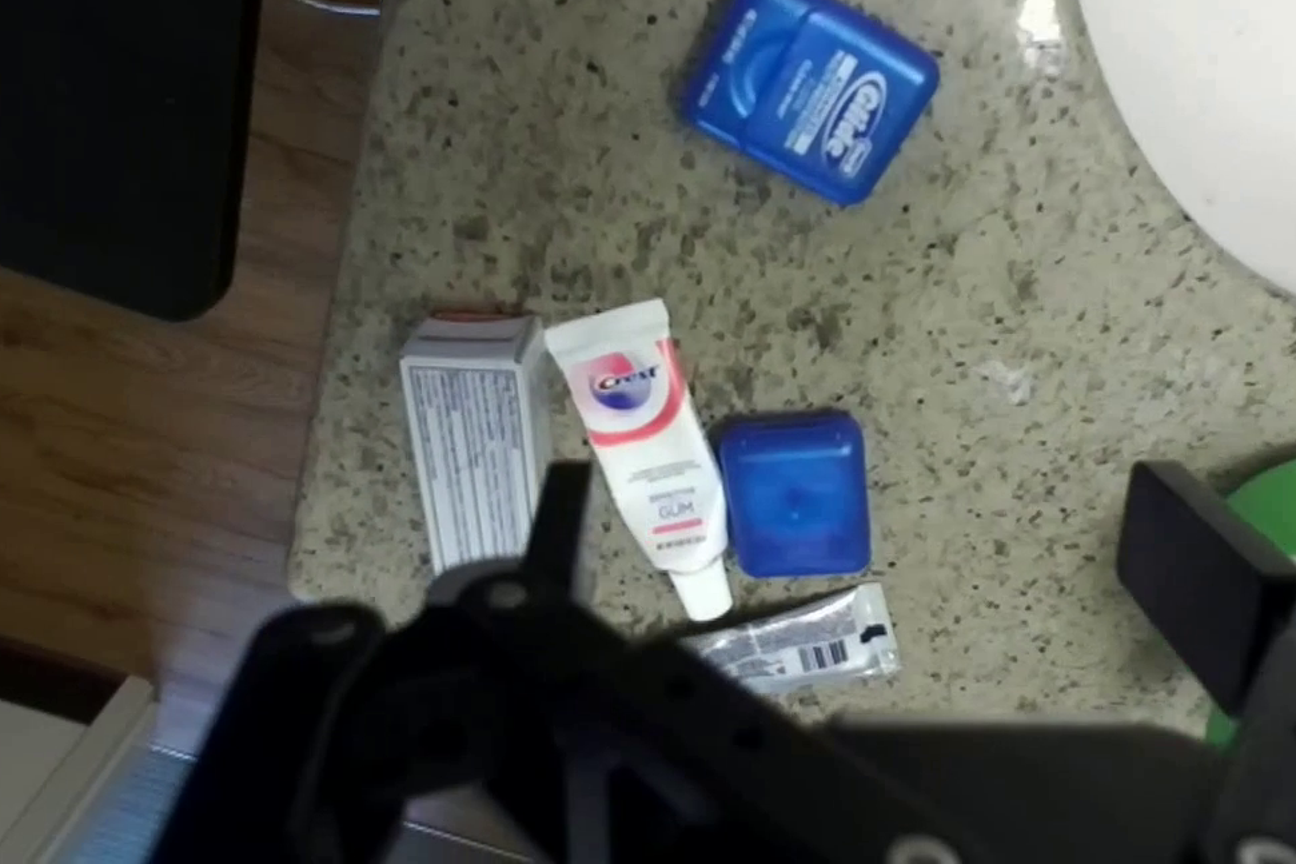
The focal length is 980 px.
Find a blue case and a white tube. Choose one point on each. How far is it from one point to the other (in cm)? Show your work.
Blue case: at (812, 84), depth ≈ 22.7 cm
White tube: at (648, 458), depth ≈ 29.4 cm
Gap in the image plane ≈ 10.0 cm
Depth gap = 29.4 - 22.7 = 6.7 cm
Total distance = sqrt(gap in the image plane^2 + depth gap^2) = sqrt(10.0^2 + 6.7^2) = 12.0 cm
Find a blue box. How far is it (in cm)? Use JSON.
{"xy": [798, 498], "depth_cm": 28.4}
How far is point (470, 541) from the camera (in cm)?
28.5
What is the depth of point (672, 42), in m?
0.242
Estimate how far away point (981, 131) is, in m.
0.246
